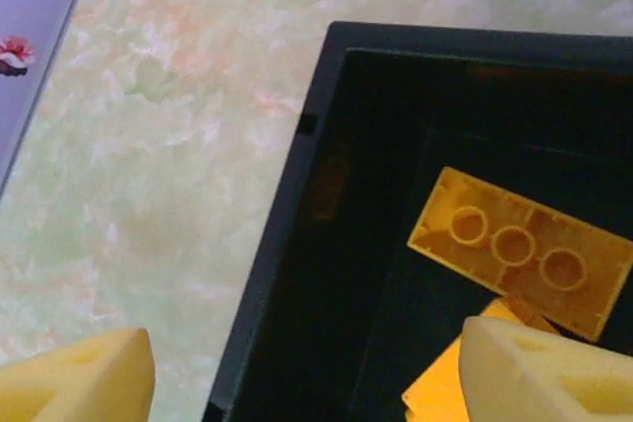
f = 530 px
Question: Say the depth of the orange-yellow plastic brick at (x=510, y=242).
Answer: About 172 mm.

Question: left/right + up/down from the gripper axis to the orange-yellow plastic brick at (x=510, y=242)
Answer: Right 69 mm, then down 30 mm.

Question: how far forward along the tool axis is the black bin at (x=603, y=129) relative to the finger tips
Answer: About 74 mm.

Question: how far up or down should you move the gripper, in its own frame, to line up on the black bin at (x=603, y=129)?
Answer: Up 10 mm.

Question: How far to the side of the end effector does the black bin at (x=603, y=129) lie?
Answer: Right 90 mm.

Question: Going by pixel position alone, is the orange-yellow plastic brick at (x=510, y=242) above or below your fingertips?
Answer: Above.

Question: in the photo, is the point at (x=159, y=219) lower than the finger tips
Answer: No.

